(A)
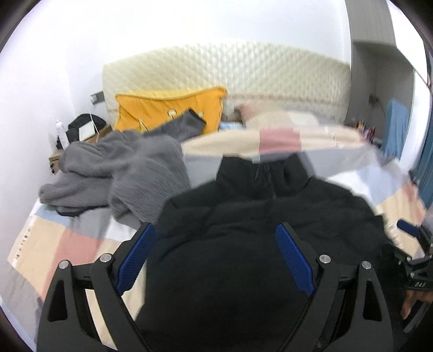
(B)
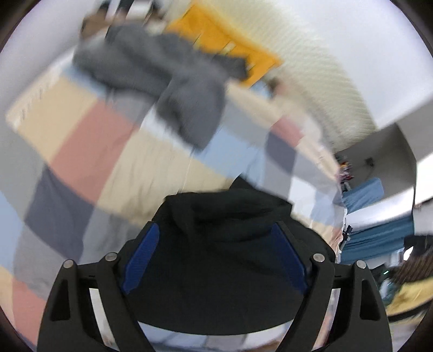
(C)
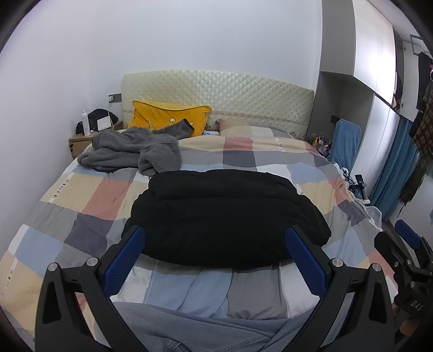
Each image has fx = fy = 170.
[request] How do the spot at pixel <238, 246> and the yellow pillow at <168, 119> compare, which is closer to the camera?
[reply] spot at pixel <238, 246>
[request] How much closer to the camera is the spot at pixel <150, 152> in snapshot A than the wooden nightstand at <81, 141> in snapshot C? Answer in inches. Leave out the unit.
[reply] 23.3
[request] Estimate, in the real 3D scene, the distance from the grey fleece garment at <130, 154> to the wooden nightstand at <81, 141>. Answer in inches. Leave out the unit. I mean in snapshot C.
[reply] 30.0
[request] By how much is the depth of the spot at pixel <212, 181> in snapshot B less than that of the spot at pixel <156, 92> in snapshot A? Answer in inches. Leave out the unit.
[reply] 13.0
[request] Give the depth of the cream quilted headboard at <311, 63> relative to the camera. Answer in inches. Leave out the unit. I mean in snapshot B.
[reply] 28.1
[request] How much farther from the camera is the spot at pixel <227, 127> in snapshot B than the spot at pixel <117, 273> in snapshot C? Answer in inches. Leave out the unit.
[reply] 19.8
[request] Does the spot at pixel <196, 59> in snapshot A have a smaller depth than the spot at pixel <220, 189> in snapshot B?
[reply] no
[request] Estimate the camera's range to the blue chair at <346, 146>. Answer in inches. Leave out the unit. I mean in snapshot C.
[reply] 41.3
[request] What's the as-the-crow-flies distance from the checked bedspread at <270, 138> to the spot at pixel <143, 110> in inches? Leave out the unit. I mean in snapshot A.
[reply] 26.0
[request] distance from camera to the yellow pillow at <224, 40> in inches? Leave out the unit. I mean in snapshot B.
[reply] 26.2
